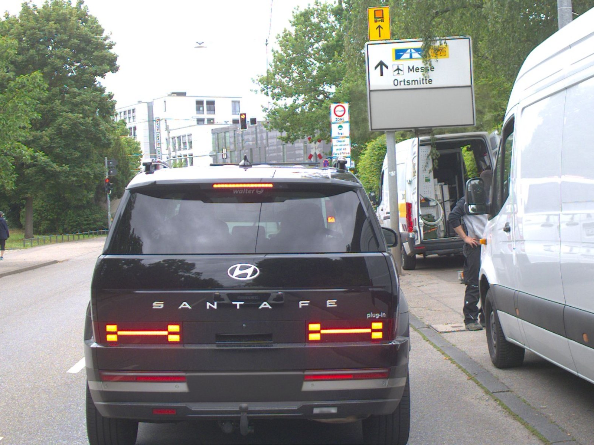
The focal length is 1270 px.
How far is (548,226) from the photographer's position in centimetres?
845

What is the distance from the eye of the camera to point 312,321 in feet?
22.0

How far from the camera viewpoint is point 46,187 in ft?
197

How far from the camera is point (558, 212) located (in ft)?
27.3

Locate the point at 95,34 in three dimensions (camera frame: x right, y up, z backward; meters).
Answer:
(-9.53, 8.83, -60.06)

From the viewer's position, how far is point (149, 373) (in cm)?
668

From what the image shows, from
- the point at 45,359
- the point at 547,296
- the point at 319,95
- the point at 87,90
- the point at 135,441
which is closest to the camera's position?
the point at 135,441

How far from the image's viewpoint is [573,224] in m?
7.84

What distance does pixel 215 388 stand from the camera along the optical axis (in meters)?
6.78

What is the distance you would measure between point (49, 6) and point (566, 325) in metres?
55.9

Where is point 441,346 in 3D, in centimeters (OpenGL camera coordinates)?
(150, -128, -1313)

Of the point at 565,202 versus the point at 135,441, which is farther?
the point at 565,202

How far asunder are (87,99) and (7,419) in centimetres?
5146

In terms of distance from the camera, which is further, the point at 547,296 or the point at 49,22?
the point at 49,22

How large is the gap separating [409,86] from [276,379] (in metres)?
17.8

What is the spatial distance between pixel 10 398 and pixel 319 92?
54.2 meters

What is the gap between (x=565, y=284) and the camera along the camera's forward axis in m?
8.04

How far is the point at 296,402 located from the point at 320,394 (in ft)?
0.53

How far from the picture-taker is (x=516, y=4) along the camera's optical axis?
20856 millimetres

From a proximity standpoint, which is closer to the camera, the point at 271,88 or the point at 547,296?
the point at 547,296

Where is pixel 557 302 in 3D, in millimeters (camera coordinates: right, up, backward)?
(1728, -529, -8448)

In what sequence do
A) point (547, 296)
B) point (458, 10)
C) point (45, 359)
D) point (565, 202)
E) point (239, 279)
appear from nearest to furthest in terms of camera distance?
point (239, 279), point (565, 202), point (547, 296), point (45, 359), point (458, 10)

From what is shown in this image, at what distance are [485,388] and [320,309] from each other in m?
3.98
